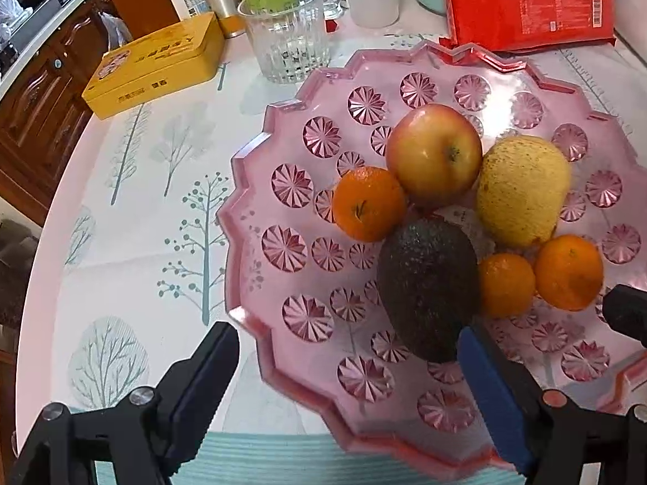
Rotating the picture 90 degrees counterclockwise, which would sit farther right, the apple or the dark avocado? the dark avocado
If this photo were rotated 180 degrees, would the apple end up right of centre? no
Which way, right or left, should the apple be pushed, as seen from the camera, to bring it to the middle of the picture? left
